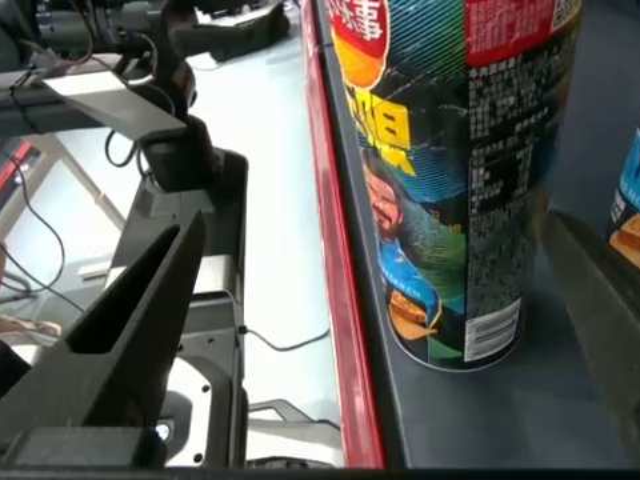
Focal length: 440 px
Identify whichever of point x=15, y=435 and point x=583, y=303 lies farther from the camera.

point x=583, y=303

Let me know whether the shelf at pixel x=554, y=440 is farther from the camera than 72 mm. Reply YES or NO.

YES

